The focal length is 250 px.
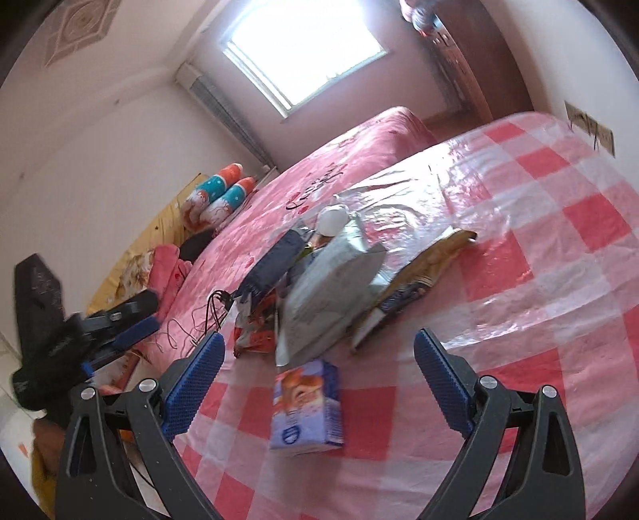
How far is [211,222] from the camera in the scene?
195.5cm

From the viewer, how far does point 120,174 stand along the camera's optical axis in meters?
1.715

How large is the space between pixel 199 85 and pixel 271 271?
3282 mm

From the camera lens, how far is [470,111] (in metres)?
1.625

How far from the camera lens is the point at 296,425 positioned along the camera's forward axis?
15.0cm

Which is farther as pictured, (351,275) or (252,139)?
(252,139)

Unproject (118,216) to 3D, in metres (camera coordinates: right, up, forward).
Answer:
(-1.897, 0.445, 1.683)

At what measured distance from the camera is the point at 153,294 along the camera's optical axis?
0.479 feet

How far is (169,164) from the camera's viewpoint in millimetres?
2170

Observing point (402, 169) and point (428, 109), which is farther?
point (428, 109)

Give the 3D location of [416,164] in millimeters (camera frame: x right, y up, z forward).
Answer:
(153, 161, 354)

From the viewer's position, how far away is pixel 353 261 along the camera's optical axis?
189 millimetres

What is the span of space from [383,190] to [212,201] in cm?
195.7

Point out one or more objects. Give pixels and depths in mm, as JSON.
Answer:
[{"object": "small purple box", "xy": [306, 404], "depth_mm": 159}]

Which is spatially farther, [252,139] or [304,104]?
[252,139]

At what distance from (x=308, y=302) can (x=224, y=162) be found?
3.052 m

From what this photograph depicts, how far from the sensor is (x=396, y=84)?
1848 mm

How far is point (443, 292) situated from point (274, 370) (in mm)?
186
